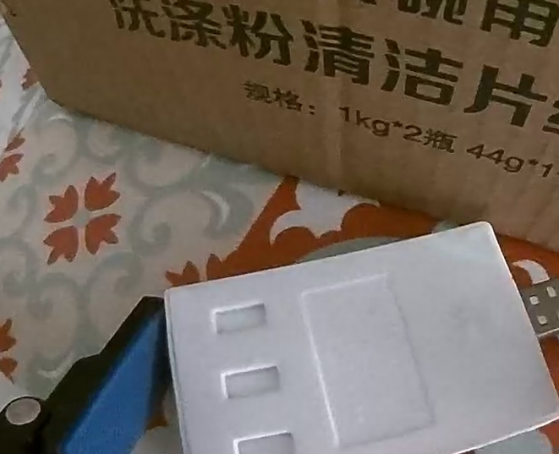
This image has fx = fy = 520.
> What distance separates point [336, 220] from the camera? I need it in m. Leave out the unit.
0.133
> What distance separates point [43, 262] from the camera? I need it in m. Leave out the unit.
0.138
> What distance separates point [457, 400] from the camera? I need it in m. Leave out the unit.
0.092
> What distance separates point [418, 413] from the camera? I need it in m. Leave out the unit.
0.092
